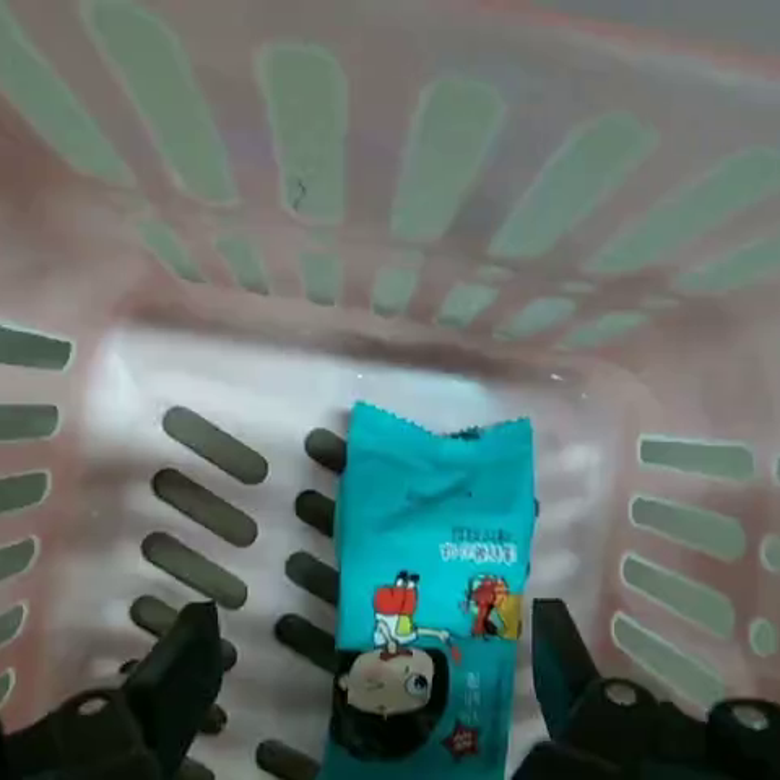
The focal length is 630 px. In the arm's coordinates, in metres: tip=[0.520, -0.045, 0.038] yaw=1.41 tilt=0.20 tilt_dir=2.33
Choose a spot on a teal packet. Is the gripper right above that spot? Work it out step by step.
Teal packet: at (436, 511)
Spot straight below the gripper: (380, 613)
Error right in the image ≈ 0.014 m
Error up in the image ≈ 0.025 m
Image right, in the arm's axes = (cos(yaw), sin(yaw)) = (cos(1.41), sin(1.41)) = (0.160, 0.987)
Image up, in the arm's axes = (-sin(yaw), cos(yaw)) = (-0.987, 0.160)
Move = error right × image right + error up × image up = 0.014 × (0.160, 0.987) + 0.025 × (-0.987, 0.160) = (-0.022, 0.018) m
New position = tip + move = (0.520, -0.045) + (-0.022, 0.018) = (0.498, -0.027) m
Length of the move = √((-0.022)² + 0.018²) = 0.028 m
Lined up (within 0.02 m)? 0.028 ≥ 0.02, so no
